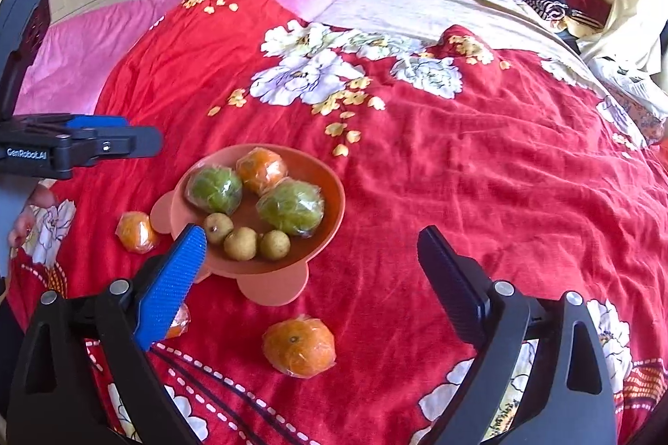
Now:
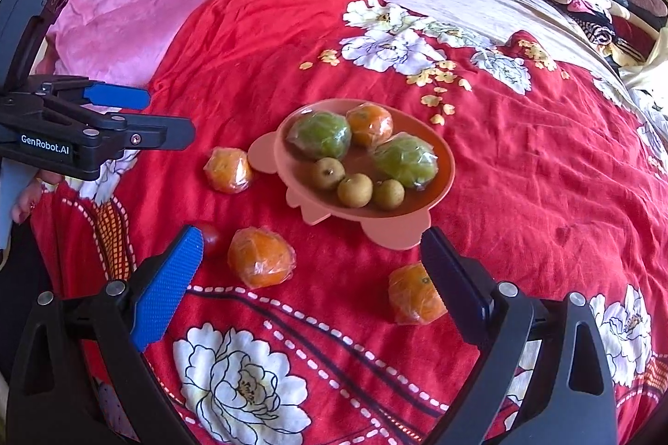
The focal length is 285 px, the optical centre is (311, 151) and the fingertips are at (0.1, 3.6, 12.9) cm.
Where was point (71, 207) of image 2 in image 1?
[28, 272]
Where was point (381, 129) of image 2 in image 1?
[268, 175]
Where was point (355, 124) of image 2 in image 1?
[244, 173]
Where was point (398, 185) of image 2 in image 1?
[281, 235]
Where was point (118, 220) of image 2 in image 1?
[60, 283]
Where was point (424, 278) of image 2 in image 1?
[292, 337]
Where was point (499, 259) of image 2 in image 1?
[395, 307]
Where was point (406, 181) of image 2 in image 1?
[289, 230]
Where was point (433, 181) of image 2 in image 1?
[320, 226]
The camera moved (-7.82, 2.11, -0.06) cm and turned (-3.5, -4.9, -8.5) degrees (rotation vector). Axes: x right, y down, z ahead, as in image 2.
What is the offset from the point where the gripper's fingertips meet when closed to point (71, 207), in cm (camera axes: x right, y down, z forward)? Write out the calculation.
In image 1: (28, 272)
Lens distortion: too large to triangulate
Depth ≈ 21.4 cm
Right of the camera ≈ -25.1 cm
Down from the camera ≈ 5.8 cm
From the fingertips = (right, down, depth) - fingertips = (-25.1, 5.8, 21.4) - (0.1, 3.6, 12.9) = (-25.2, 2.2, 8.5) cm
Would the fingertips close on that exact spot? no
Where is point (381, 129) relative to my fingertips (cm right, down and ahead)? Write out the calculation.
In image 1: (268, 175)
Lens distortion: small
Corrected for the turn = (268, 175) rotated by (3.5, 4.9, 8.5) degrees = (291, 153)
Disparity in x = 291 - 381 = -90 px
Pixels from centre = 291 - 311 = -20 px
Depth = (focal length × move right - pixels from centre × move ahead) / disparity = (285 × (-7.82) - (-20) × (-0.06)) / (-90) = (-2228.7 - 1.2) / (-90) = -2229.9 / (-90) = 24.8 cm
Right of the camera ≈ 6.3 cm
Down from the camera ≈ -2.0 cm
From the fingertips = (right, down, depth) - fingertips = (6.3, -2.0, 24.8) - (0.1, 3.6, 12.9) = (6.2, -5.6, 11.9) cm
Would the fingertips close on that exact spot? no
